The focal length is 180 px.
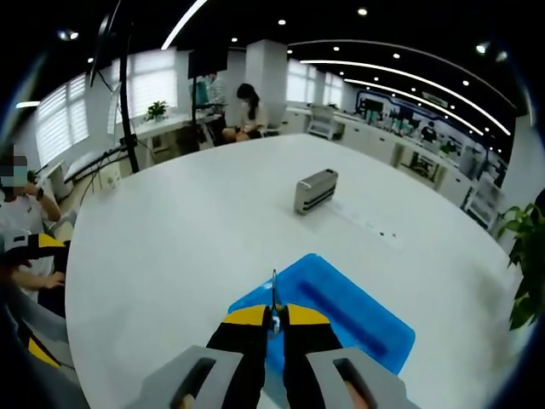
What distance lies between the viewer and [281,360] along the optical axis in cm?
14.2

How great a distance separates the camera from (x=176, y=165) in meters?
0.521

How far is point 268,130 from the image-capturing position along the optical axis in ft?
6.404

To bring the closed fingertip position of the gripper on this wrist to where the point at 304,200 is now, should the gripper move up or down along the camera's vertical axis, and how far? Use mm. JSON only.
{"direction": "up", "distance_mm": 93}

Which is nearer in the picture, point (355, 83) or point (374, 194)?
point (374, 194)

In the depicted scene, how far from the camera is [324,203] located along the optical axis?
375 mm

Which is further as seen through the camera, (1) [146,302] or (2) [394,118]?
(2) [394,118]

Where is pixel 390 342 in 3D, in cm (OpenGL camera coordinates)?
(13.3, -14.2, -13.8)

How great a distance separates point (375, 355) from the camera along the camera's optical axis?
0.460ft

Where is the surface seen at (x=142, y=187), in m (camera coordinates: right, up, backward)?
(-0.376, 0.089, -0.409)

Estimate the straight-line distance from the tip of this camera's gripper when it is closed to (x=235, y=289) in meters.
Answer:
0.109

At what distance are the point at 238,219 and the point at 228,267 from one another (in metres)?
0.109

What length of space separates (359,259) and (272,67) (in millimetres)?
4737

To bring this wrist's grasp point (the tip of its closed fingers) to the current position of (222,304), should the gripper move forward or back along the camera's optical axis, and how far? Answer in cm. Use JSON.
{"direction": "forward", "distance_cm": 7.0}

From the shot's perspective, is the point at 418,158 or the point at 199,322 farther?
the point at 418,158

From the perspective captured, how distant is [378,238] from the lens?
30.7 centimetres

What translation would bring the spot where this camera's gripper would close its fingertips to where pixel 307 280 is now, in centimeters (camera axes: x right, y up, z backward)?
(3.8, -1.7, -9.0)

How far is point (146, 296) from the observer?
7.19 inches

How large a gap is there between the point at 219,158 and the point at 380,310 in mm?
598

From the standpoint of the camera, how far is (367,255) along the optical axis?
0.273 meters

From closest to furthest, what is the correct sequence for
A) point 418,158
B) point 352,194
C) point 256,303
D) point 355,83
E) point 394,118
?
point 256,303 < point 352,194 < point 418,158 < point 394,118 < point 355,83

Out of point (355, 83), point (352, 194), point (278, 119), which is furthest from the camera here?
point (355, 83)

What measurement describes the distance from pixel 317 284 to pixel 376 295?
0.099 meters

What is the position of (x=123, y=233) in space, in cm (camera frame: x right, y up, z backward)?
(-30.2, -3.0, -26.6)

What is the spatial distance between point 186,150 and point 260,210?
2.342 m

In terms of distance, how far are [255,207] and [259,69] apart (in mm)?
3999

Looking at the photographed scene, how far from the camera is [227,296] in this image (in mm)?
206
